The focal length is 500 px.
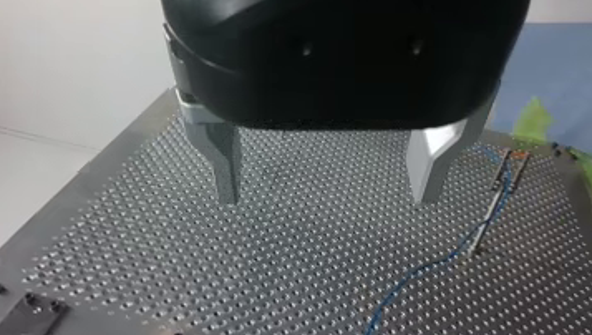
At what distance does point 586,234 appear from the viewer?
796 mm

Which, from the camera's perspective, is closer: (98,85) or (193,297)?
(193,297)

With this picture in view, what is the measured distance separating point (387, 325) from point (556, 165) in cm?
57.0

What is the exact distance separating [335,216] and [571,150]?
1.891ft

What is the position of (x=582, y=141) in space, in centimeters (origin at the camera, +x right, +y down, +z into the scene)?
(65.7, -5.9, 117.1)

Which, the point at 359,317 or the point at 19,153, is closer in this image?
the point at 359,317

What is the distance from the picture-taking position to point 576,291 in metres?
0.685

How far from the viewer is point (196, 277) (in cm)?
61.3

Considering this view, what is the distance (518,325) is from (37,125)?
1854 millimetres

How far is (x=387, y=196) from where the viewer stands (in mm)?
808

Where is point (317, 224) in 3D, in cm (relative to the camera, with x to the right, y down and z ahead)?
(3.1, 8.3, 72.7)

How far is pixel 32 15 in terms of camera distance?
1673 mm

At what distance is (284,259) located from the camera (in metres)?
0.659

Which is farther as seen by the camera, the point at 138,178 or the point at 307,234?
the point at 138,178

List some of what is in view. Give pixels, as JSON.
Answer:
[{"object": "clip post", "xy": [496, 198]}]

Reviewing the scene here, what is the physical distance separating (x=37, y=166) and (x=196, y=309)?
5.067ft

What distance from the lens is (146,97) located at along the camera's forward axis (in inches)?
68.69

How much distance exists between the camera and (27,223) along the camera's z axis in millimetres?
650
